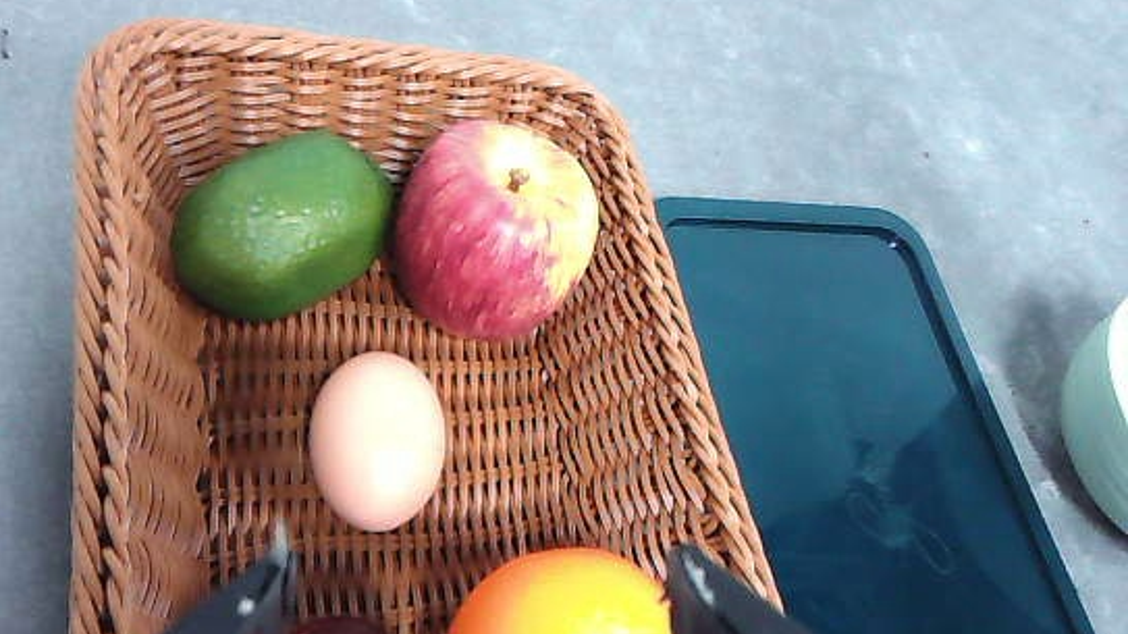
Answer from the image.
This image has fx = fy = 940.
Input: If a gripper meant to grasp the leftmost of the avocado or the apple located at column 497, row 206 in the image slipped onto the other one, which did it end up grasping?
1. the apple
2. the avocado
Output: 1
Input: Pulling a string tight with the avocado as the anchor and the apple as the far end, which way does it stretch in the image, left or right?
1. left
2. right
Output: 2
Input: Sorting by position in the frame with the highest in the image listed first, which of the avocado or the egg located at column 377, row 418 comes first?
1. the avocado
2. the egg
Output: 1
